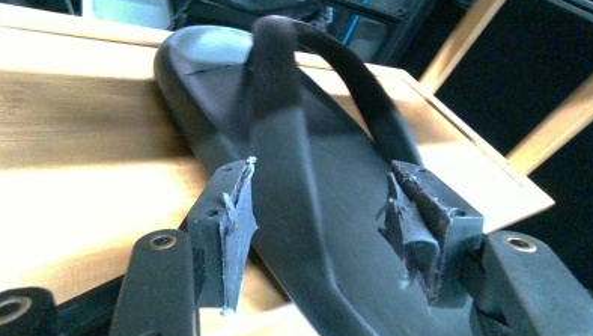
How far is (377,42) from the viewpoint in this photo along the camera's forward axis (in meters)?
1.463

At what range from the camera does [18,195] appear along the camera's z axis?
12.5 cm

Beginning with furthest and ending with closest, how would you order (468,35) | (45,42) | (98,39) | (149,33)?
(468,35), (149,33), (98,39), (45,42)

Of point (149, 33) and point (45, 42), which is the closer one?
point (45, 42)

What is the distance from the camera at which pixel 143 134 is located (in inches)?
6.84

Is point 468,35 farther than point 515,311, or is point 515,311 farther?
point 468,35

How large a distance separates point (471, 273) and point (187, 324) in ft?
0.197

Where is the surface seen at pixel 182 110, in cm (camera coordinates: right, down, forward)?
(-6.3, -3.2, 18.1)

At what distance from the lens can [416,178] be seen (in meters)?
0.094

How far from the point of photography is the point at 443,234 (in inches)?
2.94

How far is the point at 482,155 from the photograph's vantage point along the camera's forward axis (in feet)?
1.114

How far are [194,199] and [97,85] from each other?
97 millimetres

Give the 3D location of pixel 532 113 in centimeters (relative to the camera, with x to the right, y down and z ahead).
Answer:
(82.4, -19.0, 114.4)

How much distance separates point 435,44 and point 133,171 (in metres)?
1.481

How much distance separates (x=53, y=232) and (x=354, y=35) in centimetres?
147.7

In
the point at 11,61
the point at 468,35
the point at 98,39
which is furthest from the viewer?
the point at 468,35

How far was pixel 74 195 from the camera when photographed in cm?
13.4

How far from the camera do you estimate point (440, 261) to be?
0.076m

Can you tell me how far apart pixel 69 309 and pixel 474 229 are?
0.276ft

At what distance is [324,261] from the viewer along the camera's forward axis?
119 millimetres

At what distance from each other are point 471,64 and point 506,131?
29.4 centimetres

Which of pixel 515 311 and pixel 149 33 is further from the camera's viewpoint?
pixel 149 33

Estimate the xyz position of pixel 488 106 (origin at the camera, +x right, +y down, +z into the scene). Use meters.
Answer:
(0.731, -0.235, 1.247)
